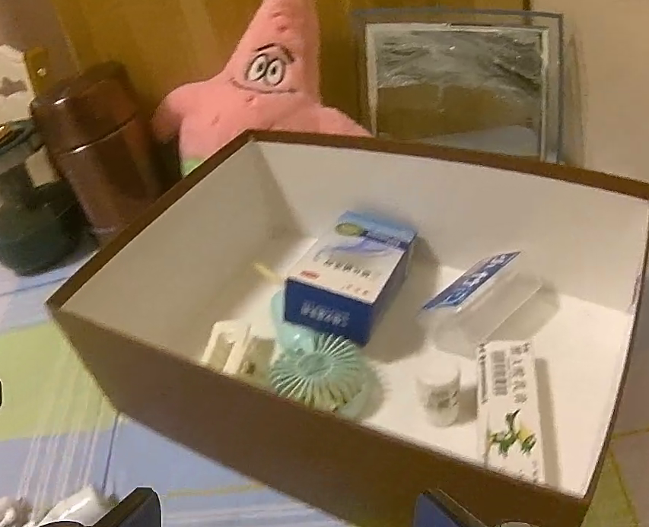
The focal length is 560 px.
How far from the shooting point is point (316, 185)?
49.7 centimetres

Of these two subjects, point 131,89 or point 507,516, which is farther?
point 131,89

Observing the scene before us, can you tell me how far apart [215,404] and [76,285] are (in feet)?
0.493

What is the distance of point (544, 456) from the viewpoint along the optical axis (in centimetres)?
32.2

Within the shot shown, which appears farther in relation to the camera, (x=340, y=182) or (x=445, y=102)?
(x=445, y=102)

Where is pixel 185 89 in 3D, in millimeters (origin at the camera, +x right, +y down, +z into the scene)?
(-141, -187, 567)

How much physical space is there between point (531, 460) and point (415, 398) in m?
0.102

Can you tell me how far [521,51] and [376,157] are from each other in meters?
0.212

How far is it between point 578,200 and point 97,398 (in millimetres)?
401

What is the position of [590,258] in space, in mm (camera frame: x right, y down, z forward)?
(197, -10, 390)

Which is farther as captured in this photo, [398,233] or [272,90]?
[272,90]

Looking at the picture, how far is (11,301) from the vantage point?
567 millimetres

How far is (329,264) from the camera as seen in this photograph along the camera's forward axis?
403mm

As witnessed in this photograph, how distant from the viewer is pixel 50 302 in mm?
347

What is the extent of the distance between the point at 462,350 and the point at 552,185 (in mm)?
133

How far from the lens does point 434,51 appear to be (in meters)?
0.549

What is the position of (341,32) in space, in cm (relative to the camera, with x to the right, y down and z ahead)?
(2.2, -25.3, 58.3)

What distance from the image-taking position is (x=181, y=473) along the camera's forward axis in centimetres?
36.0

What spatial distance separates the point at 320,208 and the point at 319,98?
127 millimetres

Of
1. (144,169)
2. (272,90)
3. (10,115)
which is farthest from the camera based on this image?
(10,115)

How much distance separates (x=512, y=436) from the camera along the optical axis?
308mm

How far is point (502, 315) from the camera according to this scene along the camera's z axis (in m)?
0.379

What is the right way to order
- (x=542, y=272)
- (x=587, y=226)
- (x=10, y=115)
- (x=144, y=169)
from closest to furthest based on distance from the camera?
(x=587, y=226) → (x=542, y=272) → (x=144, y=169) → (x=10, y=115)
